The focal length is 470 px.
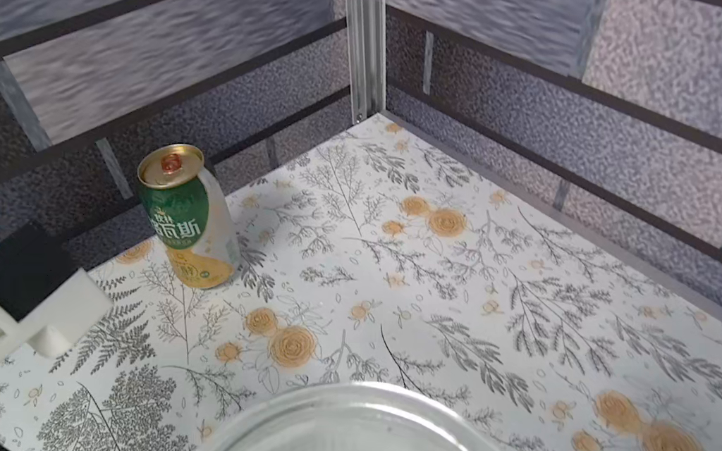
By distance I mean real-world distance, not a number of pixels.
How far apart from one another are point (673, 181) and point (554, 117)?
12.0 centimetres

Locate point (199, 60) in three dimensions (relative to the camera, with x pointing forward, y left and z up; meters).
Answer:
(0.513, 0.172, 0.161)

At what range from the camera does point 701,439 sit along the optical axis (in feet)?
1.09

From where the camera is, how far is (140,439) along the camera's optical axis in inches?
13.55

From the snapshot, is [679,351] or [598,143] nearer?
[679,351]

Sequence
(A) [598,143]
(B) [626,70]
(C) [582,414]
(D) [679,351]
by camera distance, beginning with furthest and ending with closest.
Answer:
1. (A) [598,143]
2. (B) [626,70]
3. (D) [679,351]
4. (C) [582,414]

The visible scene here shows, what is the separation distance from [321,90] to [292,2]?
11.6cm

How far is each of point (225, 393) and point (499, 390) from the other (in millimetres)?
218

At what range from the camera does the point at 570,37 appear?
0.45 metres

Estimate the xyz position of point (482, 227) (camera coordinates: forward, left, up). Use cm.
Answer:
(48.9, -12.3, -0.4)

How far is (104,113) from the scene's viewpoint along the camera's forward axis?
47.1 cm

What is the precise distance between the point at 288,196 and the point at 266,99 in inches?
5.16

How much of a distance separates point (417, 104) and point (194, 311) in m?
0.38

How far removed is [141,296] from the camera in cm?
44.4

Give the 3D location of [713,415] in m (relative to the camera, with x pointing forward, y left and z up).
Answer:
(0.344, -0.257, -0.131)

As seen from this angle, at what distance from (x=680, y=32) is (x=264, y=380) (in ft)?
1.34

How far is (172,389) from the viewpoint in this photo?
0.37m

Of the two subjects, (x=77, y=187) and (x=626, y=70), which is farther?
(x=77, y=187)

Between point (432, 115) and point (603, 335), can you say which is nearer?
point (603, 335)

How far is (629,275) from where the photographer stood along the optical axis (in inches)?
17.25

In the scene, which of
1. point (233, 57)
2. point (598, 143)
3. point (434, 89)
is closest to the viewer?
point (598, 143)

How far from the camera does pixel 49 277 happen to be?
181 mm

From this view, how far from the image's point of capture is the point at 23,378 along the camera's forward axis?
0.39 m
